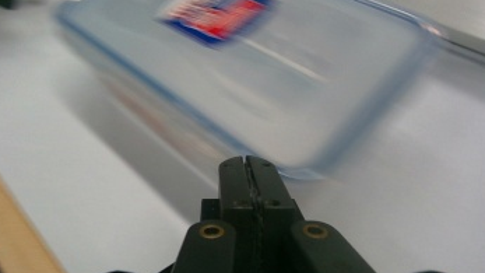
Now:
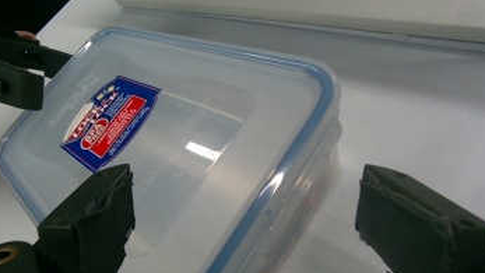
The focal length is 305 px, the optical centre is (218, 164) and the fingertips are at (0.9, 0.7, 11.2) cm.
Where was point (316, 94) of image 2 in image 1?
[417, 36]
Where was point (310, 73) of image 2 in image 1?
[411, 21]
